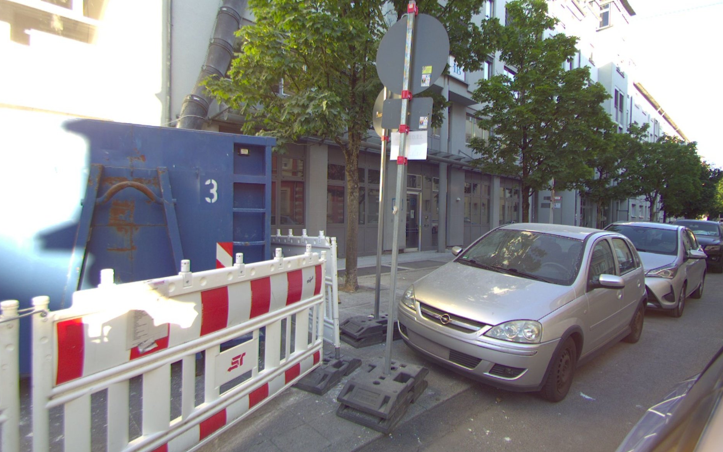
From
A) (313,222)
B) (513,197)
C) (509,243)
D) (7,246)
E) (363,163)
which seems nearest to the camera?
(7,246)

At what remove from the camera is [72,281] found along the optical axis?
279cm

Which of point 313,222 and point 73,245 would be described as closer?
point 73,245

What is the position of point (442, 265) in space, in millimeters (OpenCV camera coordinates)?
(915, 434, 4345)

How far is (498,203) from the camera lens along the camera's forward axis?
1926 centimetres

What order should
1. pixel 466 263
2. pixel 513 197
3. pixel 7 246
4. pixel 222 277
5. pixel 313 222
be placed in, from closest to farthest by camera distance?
pixel 7 246
pixel 466 263
pixel 222 277
pixel 313 222
pixel 513 197

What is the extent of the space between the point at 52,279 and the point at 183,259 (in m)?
0.91

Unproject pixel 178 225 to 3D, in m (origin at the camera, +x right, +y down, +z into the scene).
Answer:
(-1.59, -0.01, 3.29)

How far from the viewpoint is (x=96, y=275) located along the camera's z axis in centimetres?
300

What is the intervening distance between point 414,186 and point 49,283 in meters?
16.0

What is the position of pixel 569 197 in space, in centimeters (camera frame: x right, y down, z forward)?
(1528, -204, 2832)

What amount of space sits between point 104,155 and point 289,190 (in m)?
15.3

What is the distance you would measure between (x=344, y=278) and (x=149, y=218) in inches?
163

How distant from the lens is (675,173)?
2686cm

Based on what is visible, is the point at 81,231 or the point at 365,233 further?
the point at 365,233

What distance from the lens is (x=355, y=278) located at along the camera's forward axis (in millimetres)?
8294

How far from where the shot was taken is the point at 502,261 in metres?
4.22

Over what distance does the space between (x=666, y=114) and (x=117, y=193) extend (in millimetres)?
65244

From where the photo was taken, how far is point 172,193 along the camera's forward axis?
3.29 meters

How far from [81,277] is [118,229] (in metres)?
0.44

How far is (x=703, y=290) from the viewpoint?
8.08m

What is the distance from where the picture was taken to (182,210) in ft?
10.9

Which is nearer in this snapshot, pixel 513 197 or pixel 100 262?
pixel 100 262
